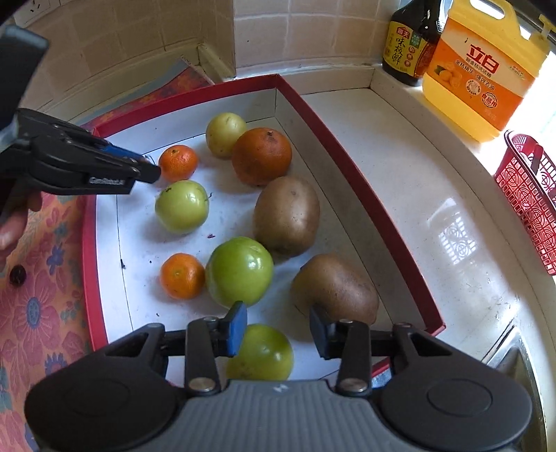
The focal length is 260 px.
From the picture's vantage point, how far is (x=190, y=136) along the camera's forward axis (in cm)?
28.5

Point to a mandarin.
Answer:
(182, 276)

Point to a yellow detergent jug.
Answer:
[479,72]

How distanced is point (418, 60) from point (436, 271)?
12.18 inches

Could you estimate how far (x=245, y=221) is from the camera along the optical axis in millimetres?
241

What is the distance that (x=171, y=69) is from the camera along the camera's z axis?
317mm

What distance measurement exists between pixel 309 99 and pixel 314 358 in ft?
1.142

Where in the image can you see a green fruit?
(263, 354)

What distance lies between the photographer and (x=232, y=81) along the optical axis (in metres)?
0.242

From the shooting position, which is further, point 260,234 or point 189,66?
point 189,66

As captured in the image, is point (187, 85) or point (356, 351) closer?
point (356, 351)

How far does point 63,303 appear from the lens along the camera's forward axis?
0.196 meters

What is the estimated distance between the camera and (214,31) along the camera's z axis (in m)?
0.284

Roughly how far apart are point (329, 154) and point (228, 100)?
5.54 inches

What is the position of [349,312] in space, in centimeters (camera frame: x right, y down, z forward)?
(4.6, 4.3, 16.2)

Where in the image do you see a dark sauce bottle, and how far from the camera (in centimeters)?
(406, 45), 26.5 centimeters

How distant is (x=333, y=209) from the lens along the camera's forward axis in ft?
0.821

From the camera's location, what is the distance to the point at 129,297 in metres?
0.204

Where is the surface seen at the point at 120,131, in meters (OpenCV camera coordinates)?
(-0.178, -0.129, 0.231)

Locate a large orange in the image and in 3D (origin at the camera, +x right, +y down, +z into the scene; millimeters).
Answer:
[261, 156], at (-16, -79, 220)

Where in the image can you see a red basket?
(531, 201)

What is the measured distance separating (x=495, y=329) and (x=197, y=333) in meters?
0.305

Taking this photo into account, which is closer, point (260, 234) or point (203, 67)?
point (260, 234)
